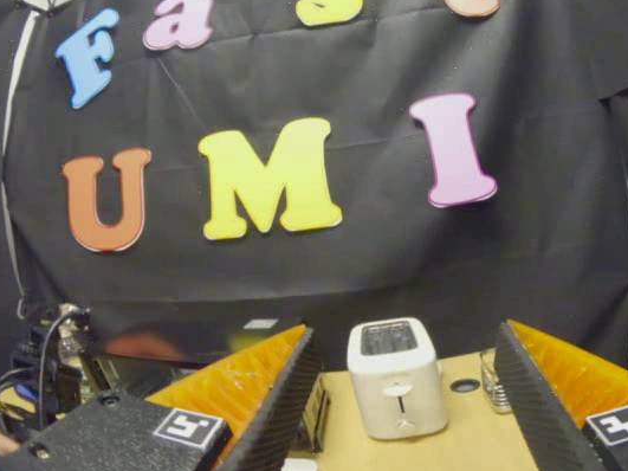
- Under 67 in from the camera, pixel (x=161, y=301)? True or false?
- True.
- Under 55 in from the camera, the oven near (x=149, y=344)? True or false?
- True.
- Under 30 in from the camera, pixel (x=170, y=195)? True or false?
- False.
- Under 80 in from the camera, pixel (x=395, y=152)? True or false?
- True.
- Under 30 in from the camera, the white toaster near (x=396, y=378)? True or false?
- True.
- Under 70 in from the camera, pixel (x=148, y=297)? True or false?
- True.
